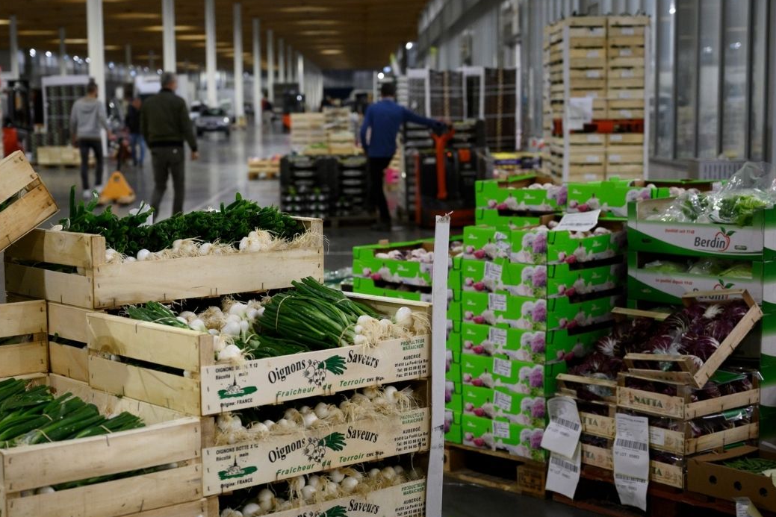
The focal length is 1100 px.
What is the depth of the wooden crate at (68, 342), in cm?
436.3
